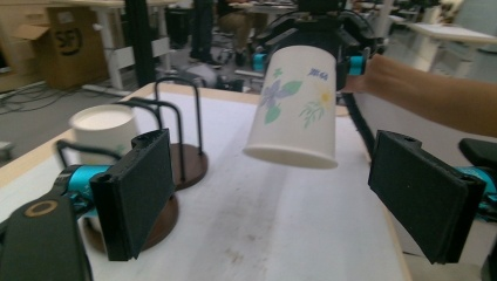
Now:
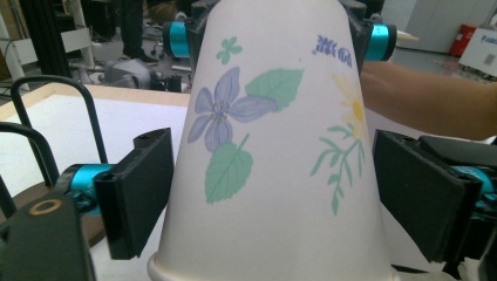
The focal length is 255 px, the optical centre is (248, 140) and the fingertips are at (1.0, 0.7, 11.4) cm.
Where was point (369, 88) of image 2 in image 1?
[395, 89]
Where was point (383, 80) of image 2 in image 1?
[408, 83]
